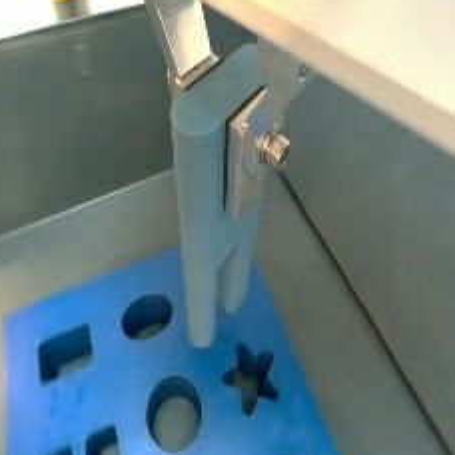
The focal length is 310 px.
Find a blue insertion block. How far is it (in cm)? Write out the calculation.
Location: (84, 386)
Opposite edges: (6, 374), (302, 374)
Size in pixels = 302 − 6 = 296 px
Actual size ≈ 24.0 cm
Distance from the camera = focal length × actual size ÷ size in pixels = 310 × 24.0 ÷ 296 = 25.1 cm
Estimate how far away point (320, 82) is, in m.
0.392
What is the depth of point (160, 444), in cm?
27.2
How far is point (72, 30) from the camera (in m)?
0.304
